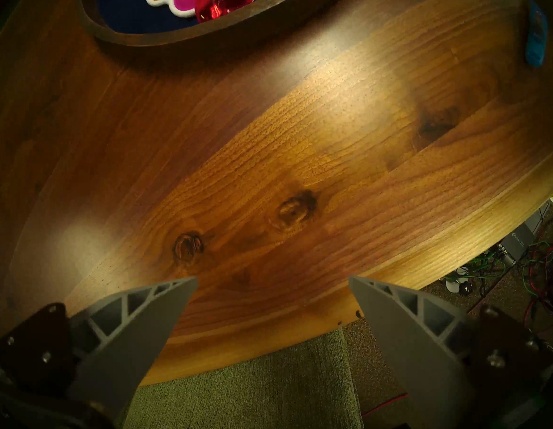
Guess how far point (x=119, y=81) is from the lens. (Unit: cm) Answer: about 26.2 cm
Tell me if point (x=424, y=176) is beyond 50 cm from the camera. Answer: no
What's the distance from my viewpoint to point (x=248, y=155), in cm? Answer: about 24.9 cm
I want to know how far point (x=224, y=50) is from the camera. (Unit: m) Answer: about 0.225 m
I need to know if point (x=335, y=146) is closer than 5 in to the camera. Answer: no
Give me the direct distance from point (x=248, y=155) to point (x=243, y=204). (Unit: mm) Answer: about 55 mm
